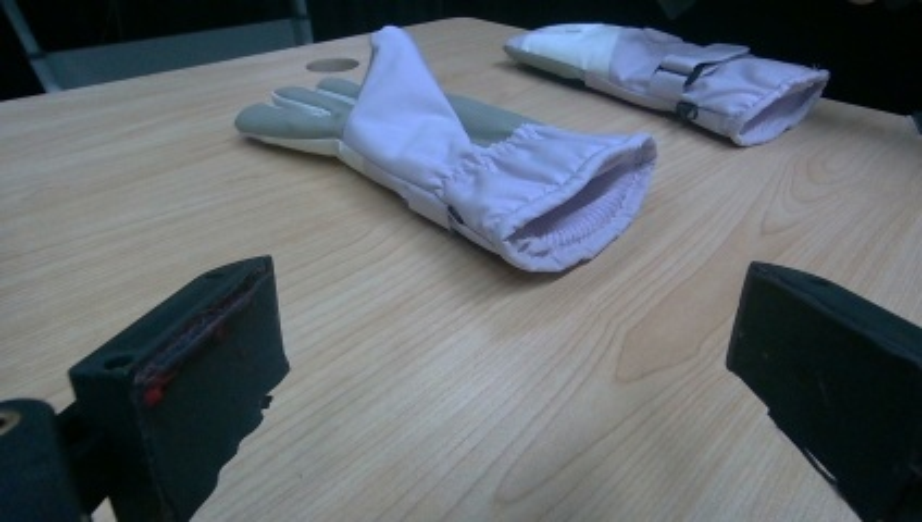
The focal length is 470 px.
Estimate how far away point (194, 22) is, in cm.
137.6
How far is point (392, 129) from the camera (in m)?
0.243
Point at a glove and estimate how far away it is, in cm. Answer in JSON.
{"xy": [744, 94], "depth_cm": 30.1}
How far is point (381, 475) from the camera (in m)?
0.131
